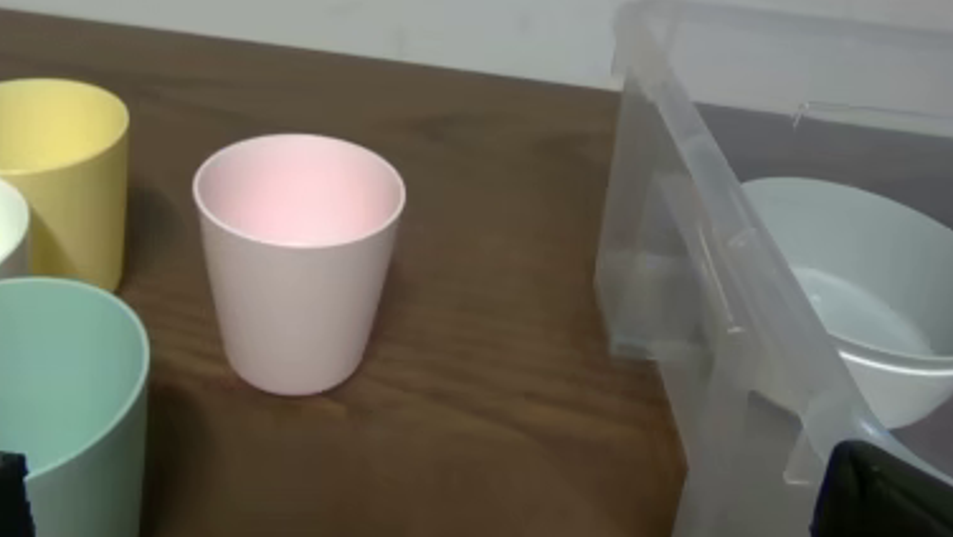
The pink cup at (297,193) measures 66 mm across.
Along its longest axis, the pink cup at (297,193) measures 102 mm.
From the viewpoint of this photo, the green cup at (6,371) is 254 mm away.
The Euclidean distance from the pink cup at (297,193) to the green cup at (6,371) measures 131 mm.
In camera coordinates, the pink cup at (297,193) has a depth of 342 mm.
